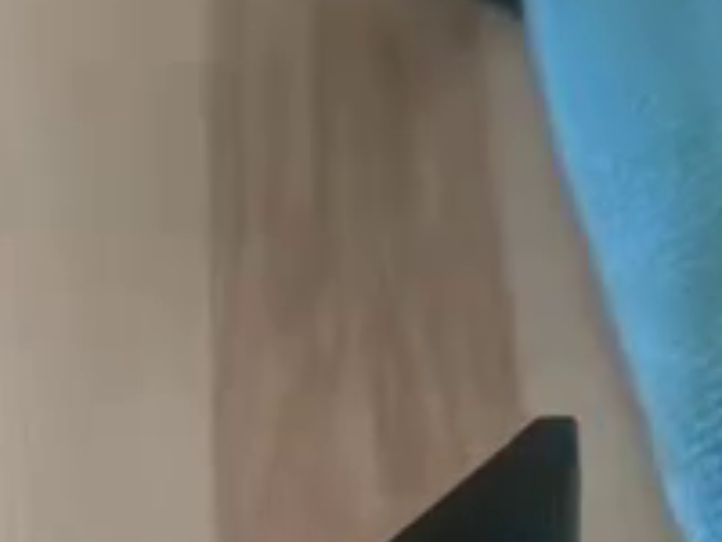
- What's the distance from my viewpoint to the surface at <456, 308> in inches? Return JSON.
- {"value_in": 6.4}
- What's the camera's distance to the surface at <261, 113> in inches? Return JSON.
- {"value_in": 7.4}
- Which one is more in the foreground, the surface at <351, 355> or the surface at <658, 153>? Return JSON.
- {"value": "surface at <658, 153>"}
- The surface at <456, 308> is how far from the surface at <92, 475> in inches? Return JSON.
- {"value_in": 2.3}
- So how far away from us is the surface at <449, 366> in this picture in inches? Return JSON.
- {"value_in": 6.3}
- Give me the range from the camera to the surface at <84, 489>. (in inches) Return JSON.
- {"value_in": 7.1}
